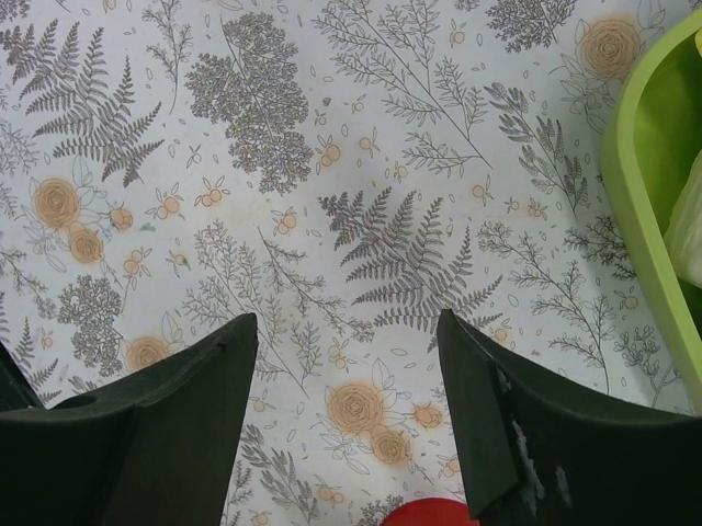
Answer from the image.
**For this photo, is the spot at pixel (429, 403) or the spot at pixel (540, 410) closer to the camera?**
Weighing the spot at pixel (429, 403) against the spot at pixel (540, 410) for camera distance, the nearer is the spot at pixel (540, 410).

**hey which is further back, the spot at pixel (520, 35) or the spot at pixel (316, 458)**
Between the spot at pixel (316, 458) and the spot at pixel (520, 35), the one that lies farther from the camera is the spot at pixel (316, 458).

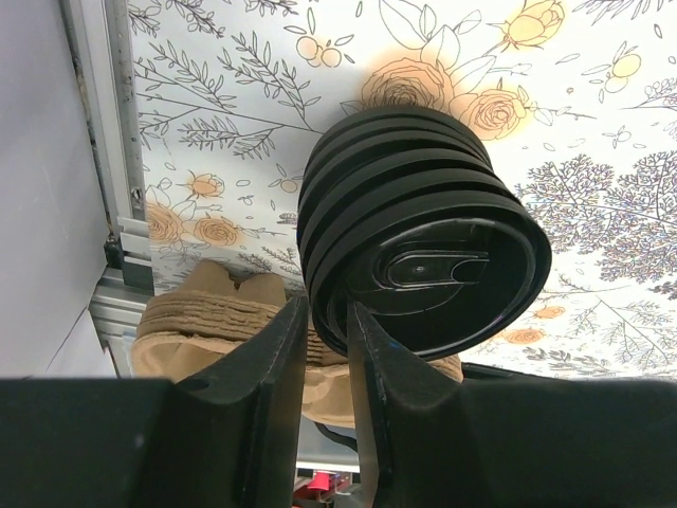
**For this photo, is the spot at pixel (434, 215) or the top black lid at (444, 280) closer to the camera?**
Weighing the spot at pixel (434, 215) against the top black lid at (444, 280) for camera distance, the nearer is the spot at pixel (434, 215).

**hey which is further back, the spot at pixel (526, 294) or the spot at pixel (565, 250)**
Between the spot at pixel (565, 250) and the spot at pixel (526, 294), the one that lies farther from the camera is the spot at pixel (565, 250).

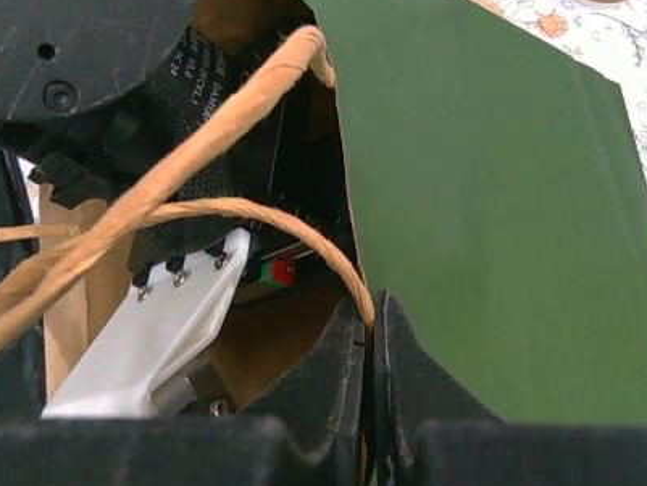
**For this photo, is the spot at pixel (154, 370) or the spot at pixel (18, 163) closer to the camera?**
Weighing the spot at pixel (154, 370) against the spot at pixel (18, 163) for camera distance, the nearer is the spot at pixel (154, 370).

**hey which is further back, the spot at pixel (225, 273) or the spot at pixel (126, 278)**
Between the spot at pixel (126, 278) and the spot at pixel (225, 273), the one that lies farther from the camera is the spot at pixel (126, 278).

